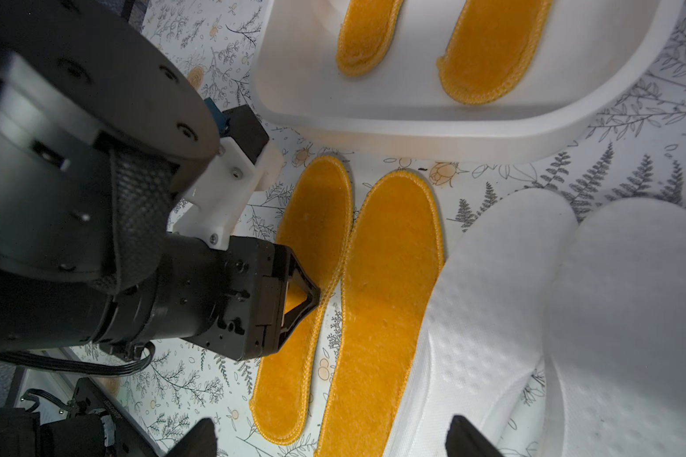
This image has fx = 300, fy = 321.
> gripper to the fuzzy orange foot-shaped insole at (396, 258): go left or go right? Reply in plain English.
Hmm, right.
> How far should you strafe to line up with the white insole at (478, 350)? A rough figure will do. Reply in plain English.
Around 4 in right.
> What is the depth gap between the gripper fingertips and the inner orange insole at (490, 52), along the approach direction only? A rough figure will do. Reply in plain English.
8 in in the pointing direction.
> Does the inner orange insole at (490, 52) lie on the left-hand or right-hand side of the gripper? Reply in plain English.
I'd say right.
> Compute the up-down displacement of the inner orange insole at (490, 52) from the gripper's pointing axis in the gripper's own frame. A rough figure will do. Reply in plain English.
Estimate: 5 in up.
